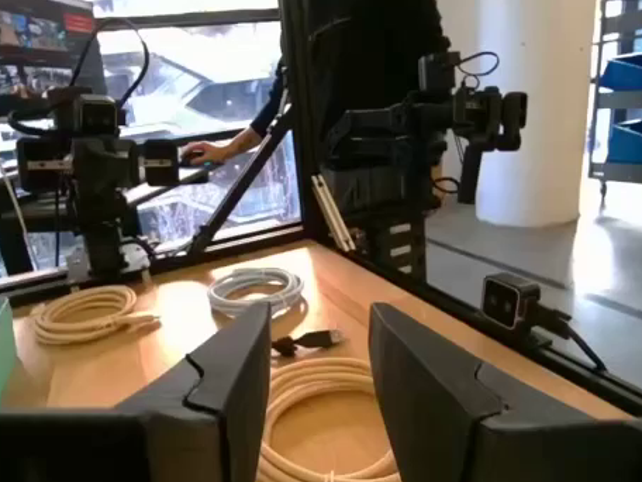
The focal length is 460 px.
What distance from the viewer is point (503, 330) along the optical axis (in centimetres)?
46.9

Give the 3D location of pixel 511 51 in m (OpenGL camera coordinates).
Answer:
(1.291, 1.294, -3.241)

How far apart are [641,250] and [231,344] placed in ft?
11.406

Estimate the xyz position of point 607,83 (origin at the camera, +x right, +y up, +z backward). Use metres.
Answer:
(2.167, 1.196, -3.679)

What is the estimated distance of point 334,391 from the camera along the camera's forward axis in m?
0.402

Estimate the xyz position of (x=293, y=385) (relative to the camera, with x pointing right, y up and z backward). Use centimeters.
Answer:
(-2.5, -12.5, -39.4)

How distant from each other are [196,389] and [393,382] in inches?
1.60

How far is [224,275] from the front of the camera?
70.1cm

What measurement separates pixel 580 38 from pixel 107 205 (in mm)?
3469

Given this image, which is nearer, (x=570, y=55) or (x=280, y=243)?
(x=280, y=243)

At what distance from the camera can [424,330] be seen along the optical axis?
0.296ft

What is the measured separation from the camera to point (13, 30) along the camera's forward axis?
3.839 ft

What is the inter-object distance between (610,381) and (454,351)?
1.291ft

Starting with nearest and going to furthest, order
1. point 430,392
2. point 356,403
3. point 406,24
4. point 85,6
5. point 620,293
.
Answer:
point 430,392 → point 356,403 → point 406,24 → point 85,6 → point 620,293

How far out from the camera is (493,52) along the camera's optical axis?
331.0 cm

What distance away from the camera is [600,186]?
12.682 feet

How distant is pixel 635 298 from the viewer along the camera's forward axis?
7.787 ft

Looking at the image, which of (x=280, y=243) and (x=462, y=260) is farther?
(x=462, y=260)

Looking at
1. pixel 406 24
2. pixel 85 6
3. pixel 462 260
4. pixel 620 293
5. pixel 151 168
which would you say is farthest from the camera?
pixel 462 260

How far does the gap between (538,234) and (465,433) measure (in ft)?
11.982

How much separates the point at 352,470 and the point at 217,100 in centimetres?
344.1

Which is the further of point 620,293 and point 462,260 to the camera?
point 462,260

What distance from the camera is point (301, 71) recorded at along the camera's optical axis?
2.479 ft
